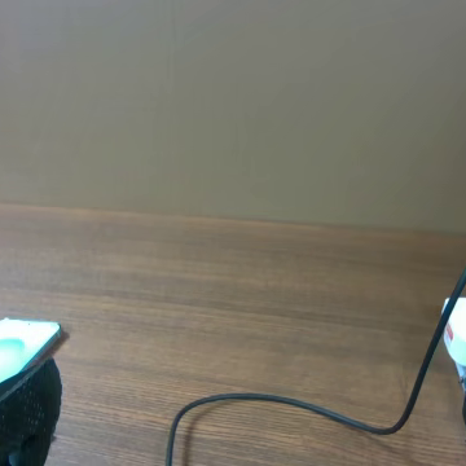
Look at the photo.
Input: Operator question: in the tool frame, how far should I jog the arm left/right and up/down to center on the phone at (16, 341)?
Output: left: 22.6cm, down: 17.6cm
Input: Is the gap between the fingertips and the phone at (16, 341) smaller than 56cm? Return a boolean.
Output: true
